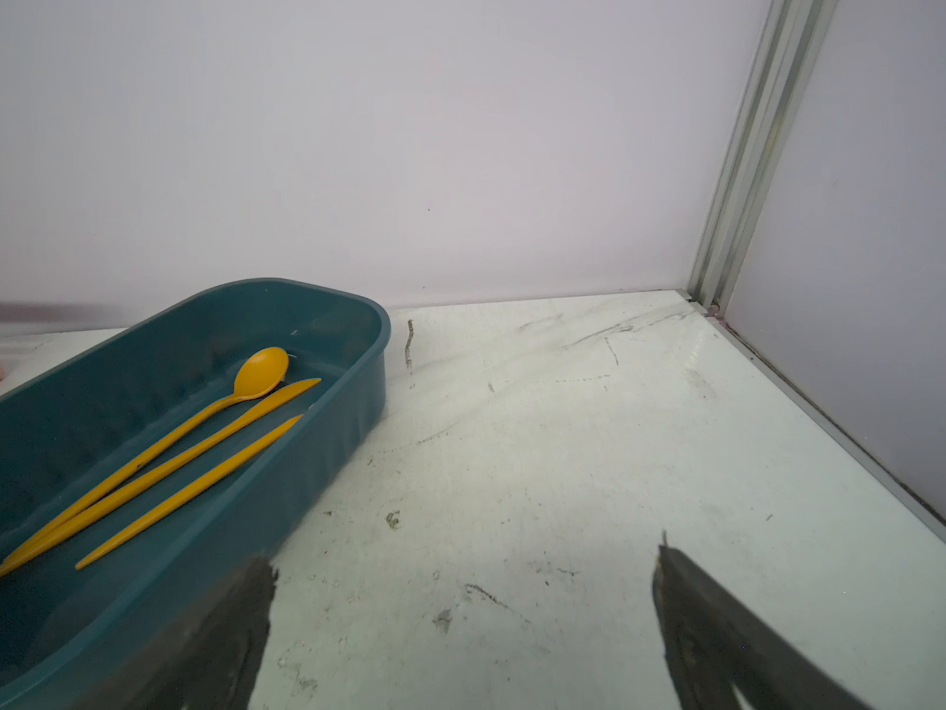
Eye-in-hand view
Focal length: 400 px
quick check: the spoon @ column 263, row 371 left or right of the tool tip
Left.

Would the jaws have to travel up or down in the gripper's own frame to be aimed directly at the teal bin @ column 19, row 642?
Down.

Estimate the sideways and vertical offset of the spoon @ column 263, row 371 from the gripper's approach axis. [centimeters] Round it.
14 centimeters to the left and 6 centimeters down.

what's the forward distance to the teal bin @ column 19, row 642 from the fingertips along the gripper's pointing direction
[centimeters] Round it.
4 centimeters.

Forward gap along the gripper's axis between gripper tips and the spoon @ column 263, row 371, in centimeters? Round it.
20 centimeters.

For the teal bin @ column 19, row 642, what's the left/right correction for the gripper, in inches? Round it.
8 inches to the left.

